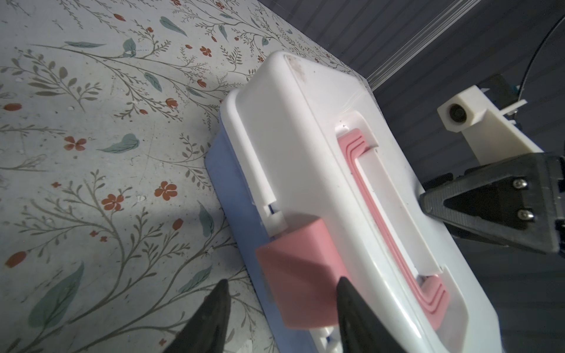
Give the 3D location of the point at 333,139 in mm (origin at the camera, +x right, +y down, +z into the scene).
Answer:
(30, -21, 118)

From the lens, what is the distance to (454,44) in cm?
60.8

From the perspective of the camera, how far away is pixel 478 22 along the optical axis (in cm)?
56.9

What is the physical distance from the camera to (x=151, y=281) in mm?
143

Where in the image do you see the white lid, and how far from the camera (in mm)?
[305,153], 110 mm

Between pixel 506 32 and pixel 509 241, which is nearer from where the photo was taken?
pixel 509 241

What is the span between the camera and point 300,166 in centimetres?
11.3

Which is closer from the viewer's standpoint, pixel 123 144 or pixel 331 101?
pixel 331 101

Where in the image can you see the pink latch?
(293,268)

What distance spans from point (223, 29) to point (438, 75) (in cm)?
67.7

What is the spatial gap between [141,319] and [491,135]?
12.70 inches

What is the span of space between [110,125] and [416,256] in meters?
0.262

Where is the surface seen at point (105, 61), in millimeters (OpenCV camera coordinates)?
(-166, -100, 186)

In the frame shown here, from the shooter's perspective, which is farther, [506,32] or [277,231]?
[506,32]

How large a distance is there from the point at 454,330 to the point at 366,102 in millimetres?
171

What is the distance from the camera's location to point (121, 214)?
148 millimetres

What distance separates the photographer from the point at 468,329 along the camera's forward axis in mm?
125

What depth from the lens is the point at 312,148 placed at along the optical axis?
10.9 cm

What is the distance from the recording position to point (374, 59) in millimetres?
719
